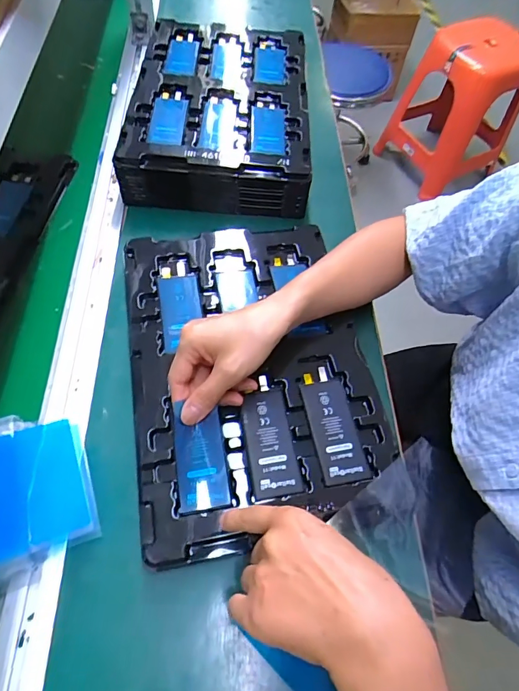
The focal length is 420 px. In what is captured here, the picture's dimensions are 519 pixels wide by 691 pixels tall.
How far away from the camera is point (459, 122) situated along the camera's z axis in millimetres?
1357

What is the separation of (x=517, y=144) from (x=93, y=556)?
174.7cm

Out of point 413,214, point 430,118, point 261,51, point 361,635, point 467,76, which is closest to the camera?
point 361,635

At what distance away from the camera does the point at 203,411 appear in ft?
1.166

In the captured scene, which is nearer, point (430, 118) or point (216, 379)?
point (216, 379)

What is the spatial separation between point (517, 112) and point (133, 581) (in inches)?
66.48

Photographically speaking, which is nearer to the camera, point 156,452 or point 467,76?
point 156,452

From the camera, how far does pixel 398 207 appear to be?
1.556m

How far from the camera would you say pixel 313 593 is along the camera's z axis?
9.21 inches

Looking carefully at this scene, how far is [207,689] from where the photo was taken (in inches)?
12.48

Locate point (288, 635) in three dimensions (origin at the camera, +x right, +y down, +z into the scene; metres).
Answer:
(0.016, 0.163, 0.235)

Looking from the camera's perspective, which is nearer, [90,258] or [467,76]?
[90,258]

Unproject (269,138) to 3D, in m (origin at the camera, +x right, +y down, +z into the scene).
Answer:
(0.013, -0.255, 0.515)

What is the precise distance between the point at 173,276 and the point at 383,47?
1.642m

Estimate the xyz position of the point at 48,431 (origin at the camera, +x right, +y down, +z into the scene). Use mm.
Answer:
(-175, 72, 348)

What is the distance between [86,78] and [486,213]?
64.0cm

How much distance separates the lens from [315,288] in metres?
0.376

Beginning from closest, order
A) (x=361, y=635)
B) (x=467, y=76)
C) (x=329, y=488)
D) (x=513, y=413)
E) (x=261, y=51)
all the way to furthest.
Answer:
(x=361, y=635) → (x=513, y=413) → (x=329, y=488) → (x=261, y=51) → (x=467, y=76)

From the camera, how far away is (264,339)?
35.1cm

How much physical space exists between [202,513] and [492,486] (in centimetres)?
23.3

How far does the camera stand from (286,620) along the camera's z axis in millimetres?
235

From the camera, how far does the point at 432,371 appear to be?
0.589 meters

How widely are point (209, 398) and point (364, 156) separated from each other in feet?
4.849
